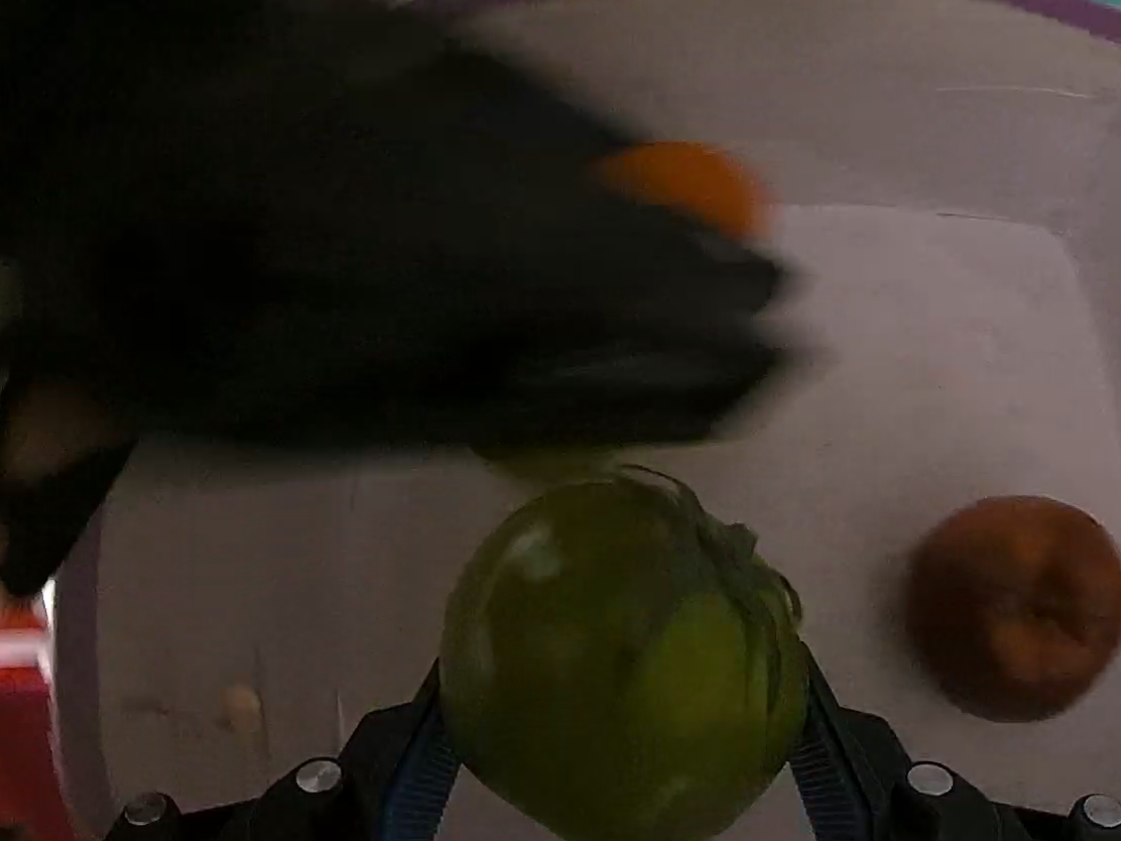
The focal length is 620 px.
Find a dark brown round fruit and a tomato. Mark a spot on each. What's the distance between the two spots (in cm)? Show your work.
Dark brown round fruit: at (1016, 600), depth ≈ 12.9 cm
Tomato: at (624, 664), depth ≈ 7.9 cm
Difference across the image ≈ 9.5 cm
Depth difference = 12.9 − 7.9 = 5.0 cm
Total distance = √(difference across the image² + depth difference²) = √(9.5² + 5.0²) = 10.7 cm
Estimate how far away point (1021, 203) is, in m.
0.183
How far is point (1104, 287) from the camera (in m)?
0.171
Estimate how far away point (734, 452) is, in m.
0.206
